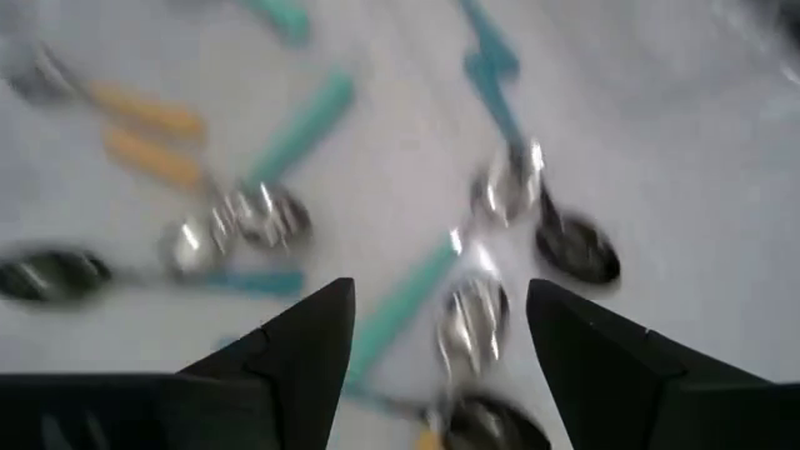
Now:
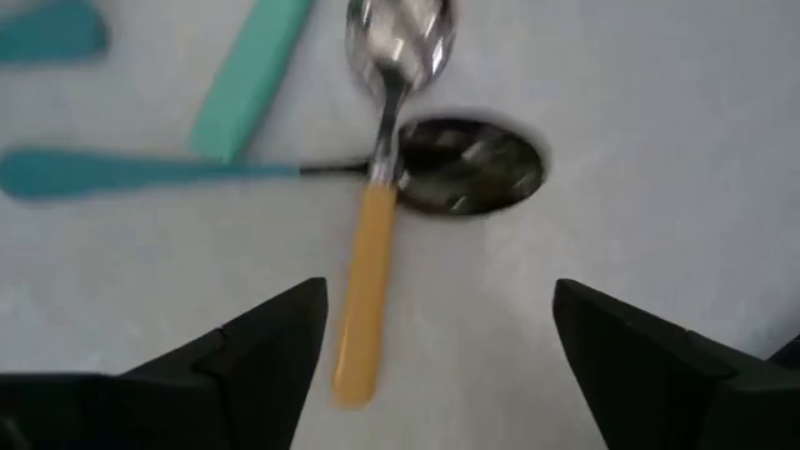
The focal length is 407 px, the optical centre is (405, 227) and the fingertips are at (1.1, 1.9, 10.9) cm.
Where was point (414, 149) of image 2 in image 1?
[457, 416]
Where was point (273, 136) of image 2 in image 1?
[379, 369]
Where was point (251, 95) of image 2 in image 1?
[373, 343]
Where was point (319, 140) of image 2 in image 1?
[401, 382]
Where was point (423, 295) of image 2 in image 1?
out of view
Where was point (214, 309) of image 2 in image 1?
out of view
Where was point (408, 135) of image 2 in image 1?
[461, 405]
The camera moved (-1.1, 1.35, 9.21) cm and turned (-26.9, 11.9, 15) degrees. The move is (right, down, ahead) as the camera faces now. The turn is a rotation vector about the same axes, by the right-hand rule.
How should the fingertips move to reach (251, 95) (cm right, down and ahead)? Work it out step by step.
In image 1: (373, 343)
Lens distortion: small
With the camera's turn undone = (373, 343) rotated by (26.9, -11.9, -15) degrees = (293, 166)
Disparity in y = 166 - 95 = 71 px
Pixels from centre = 166 - 227 = -61 px
Depth = (focal length * move down - pixels from centre * move ahead) / disparity = (407 * 1.35 - (-61) * 9.21) / 71 = (549.45 - (-561.81)) / 71 = 1111.26 / 71 = 15.7 cm
Right of the camera = (x - centre x) * depth / focal length = (251 - 405) * 15.7 / 407 = -5.9 cm
Down from the camera = (y - centre y) * depth / focal length = (95 - 227) * 15.7 / 407 = -5.1 cm
From the fingertips = (right, down, depth) - fingertips = (-5.9, -5.1, 15.7) - (1.1, 1.9, 10.9) = (-7.0, -7.0, 4.8) cm
Between the fingers? no
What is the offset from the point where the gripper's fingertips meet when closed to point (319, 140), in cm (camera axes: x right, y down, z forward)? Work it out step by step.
In image 1: (401, 382)
Lens distortion: small
With the camera's turn undone = (401, 382) rotated by (26.9, -11.9, -15) degrees = (332, 193)
Disparity in y = 193 - 140 = 53 px
Pixels from centre = 193 - 227 = -34 px
Depth = (focal length * move down - pixels from centre * move ahead) / disparity = (407 * 1.35 - (-34) * 9.21) / 53 = (549.45 - (-313.14)) / 53 = 862.59 / 53 = 16.3 cm
Right of the camera = (x - centre x) * depth / focal length = (319 - 405) * 16.3 / 407 = -3.4 cm
Down from the camera = (y - centre y) * depth / focal length = (140 - 227) * 16.3 / 407 = -3.5 cm
From the fingertips = (right, down, depth) - fingertips = (-3.4, -3.5, 16.3) - (1.1, 1.9, 10.9) = (-4.5, -5.4, 5.4) cm
Between the fingers? no
